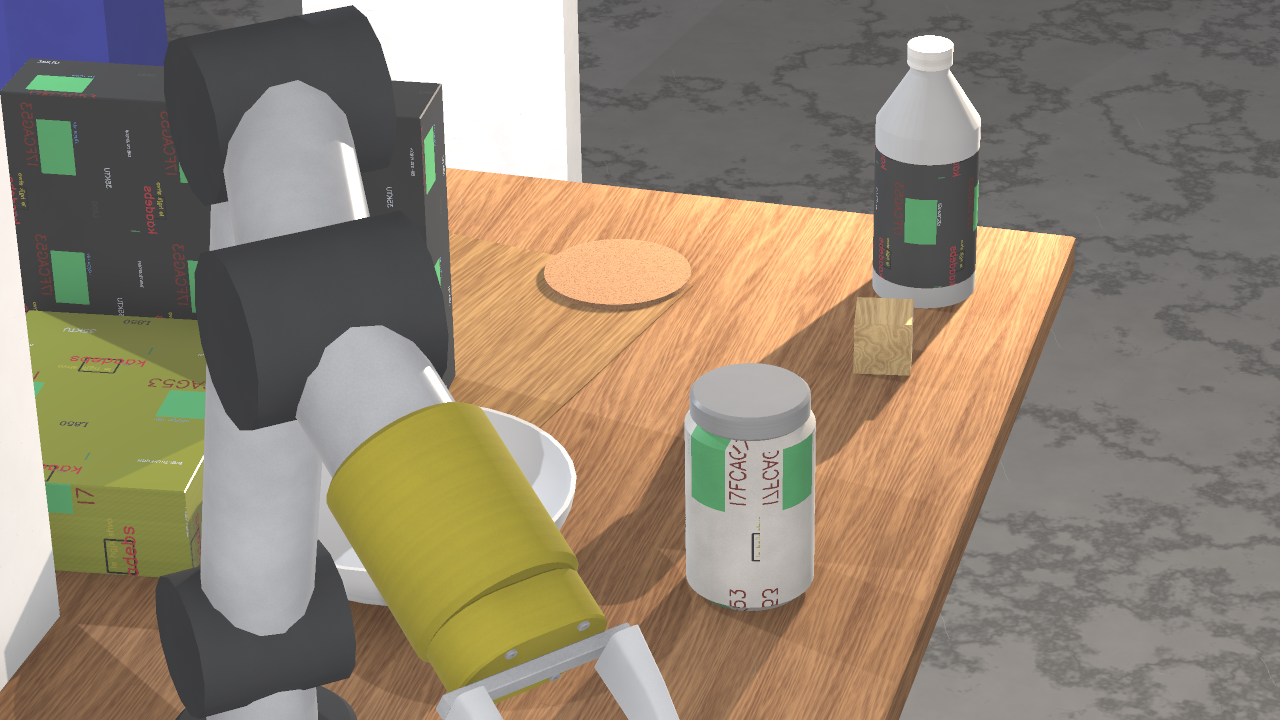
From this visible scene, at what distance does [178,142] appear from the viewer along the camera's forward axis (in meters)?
1.468

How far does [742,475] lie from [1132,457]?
70.83 inches

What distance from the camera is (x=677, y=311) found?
2.207 meters

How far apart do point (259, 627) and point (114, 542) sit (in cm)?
28.4

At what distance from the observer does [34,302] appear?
209.6cm

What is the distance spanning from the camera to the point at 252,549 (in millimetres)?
1609

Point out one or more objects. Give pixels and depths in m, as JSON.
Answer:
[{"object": "cube", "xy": [883, 336], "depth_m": 2.110}, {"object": "box", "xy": [120, 440], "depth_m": 1.936}]

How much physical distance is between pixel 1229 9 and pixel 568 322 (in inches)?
106.21

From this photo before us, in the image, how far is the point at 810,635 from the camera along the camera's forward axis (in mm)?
1850

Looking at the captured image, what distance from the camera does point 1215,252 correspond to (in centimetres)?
400.1

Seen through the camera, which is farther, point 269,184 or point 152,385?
point 152,385

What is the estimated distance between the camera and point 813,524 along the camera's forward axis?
187.3 cm

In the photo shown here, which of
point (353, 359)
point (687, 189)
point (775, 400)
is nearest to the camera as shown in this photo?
point (353, 359)

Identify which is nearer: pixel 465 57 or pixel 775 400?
pixel 775 400

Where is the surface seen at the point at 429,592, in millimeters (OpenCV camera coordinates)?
(-81, 89, 1258)

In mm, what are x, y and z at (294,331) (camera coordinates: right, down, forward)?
(-137, -11, 1297)

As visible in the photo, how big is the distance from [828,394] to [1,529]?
0.567 metres

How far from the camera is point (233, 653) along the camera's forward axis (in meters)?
1.647
